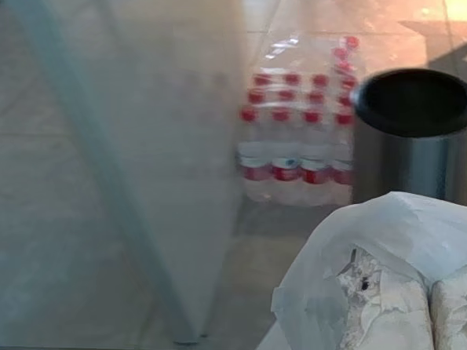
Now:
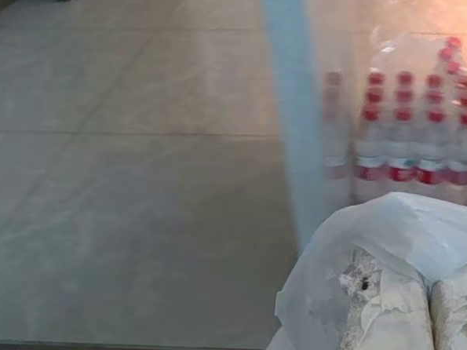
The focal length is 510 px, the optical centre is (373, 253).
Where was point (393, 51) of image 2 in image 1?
[284, 51]
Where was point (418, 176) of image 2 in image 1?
[303, 175]
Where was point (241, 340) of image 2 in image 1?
[106, 341]
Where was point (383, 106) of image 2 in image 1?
[262, 107]
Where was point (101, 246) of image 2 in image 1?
out of view
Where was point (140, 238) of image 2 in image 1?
[25, 240]
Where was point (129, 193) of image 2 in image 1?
[24, 195]
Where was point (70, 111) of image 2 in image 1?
out of view
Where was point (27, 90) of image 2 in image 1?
out of view
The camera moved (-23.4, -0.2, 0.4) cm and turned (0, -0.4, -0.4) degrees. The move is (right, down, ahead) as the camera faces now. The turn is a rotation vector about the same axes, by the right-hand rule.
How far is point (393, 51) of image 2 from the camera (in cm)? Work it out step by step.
Same point in image 1: (284, 51)
Lens distortion: small
Corrected for the turn = (284, 51) rotated by (0, 0.4, 0.4) degrees = (289, 51)
Shift in x = 289 − 393 = -104 px
Pixels from centre = 289 − 373 = -84 px
Depth = (focal length × move right − pixels from centre × move ahead) / shift = (510 × (-23.4) − (-84) × 0.4) / (-104) = (-11934 − (-33.6)) / (-104) = -11900.4 / (-104) = 114.4 cm
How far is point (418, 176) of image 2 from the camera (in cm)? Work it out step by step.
Same point in image 1: (303, 175)
Lens distortion: small
Corrected for the turn = (303, 175) rotated by (0, 0.4, 0.4) degrees = (307, 175)
Shift in x = 307 − 418 = -111 px
Pixels from centre = 307 − 373 = -66 px
Depth = (focal length × move right − pixels from centre × move ahead) / shift = (510 × (-23.4) − (-66) × 0.4) / (-111) = (-11934 − (-26.4)) / (-111) = -11907.6 / (-111) = 107.3 cm
